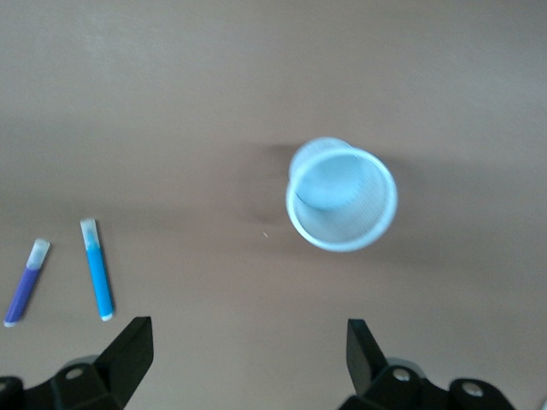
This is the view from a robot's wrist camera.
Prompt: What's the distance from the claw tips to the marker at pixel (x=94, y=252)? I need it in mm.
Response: 307 millimetres

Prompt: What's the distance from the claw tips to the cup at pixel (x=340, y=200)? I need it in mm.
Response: 233 millimetres

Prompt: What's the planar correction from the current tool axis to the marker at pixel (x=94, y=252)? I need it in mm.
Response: 203 millimetres to the left; 22 millimetres down

